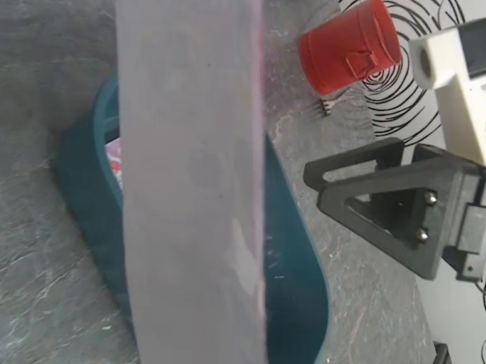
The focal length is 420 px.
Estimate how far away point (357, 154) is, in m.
0.31
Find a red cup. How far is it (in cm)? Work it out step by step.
Location: (349, 48)
Opposite edges: (335, 16), (363, 79)
Size in the image = √((363 - 335)² + (79 - 16)²) = 69 px
True size ≈ 8.9 cm
Depth = focal length · true size / size in the image = 420 · 8.9 / 69 = 54.2 cm
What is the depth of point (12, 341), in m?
0.23
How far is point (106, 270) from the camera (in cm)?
26.9
